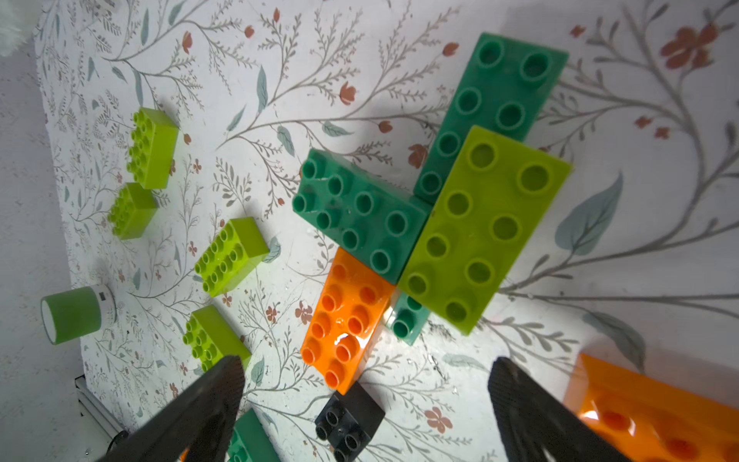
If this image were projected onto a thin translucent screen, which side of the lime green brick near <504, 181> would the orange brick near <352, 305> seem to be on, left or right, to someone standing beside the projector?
Left
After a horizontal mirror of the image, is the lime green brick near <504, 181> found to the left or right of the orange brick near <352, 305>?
Left
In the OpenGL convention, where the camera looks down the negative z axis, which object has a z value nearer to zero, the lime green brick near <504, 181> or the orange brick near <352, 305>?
The lime green brick
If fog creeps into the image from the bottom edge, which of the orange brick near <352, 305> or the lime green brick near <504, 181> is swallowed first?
The orange brick
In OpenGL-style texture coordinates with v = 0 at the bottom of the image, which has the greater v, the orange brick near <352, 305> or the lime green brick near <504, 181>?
The lime green brick
